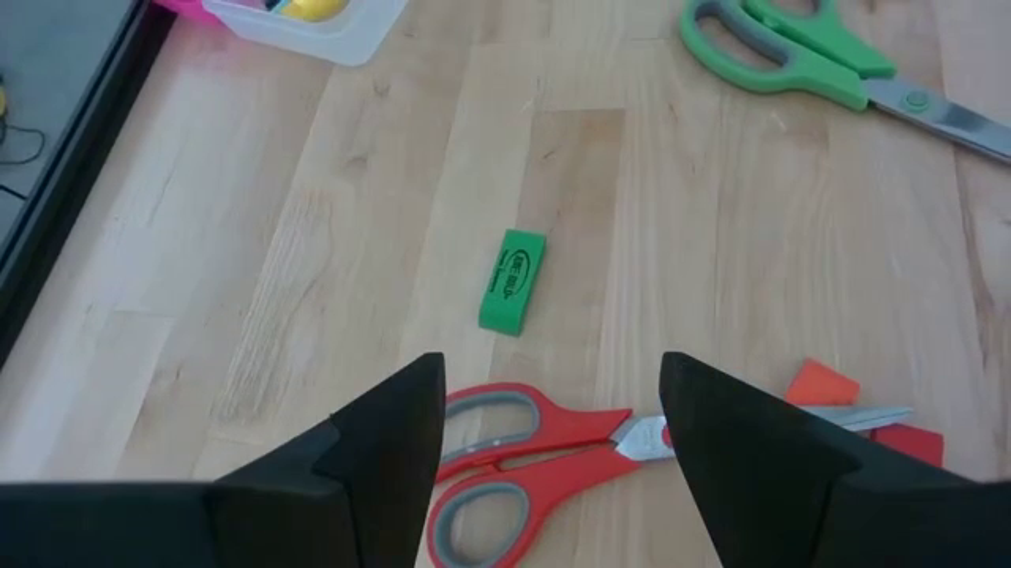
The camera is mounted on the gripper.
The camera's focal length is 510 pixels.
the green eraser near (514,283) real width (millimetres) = 20
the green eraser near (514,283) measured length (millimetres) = 49
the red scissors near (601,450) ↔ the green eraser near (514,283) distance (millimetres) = 82
